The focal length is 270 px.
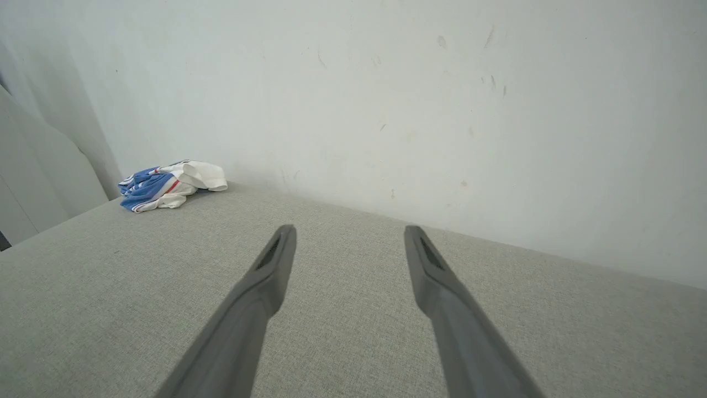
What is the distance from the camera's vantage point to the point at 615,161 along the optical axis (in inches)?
14.41

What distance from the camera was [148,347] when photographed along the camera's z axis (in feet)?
0.760

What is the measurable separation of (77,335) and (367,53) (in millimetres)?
500

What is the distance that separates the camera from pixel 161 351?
22.9cm

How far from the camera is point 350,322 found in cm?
25.3

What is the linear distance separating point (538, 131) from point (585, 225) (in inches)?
6.90

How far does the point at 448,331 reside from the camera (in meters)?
0.068

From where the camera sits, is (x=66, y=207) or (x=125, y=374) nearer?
(x=125, y=374)

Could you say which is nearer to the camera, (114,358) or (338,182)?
(114,358)

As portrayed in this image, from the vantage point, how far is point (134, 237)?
0.376 m

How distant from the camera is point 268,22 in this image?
0.484 metres

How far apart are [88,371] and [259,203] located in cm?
30.3

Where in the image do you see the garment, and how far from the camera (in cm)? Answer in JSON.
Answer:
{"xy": [168, 185], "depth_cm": 45.6}

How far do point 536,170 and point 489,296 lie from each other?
238 millimetres

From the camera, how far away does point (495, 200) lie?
1.519 ft

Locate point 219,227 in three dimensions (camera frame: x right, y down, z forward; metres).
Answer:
(-0.192, 0.042, 0.396)

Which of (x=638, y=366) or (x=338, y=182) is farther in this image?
(x=338, y=182)

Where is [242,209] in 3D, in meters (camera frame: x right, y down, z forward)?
(-0.181, 0.019, 0.454)
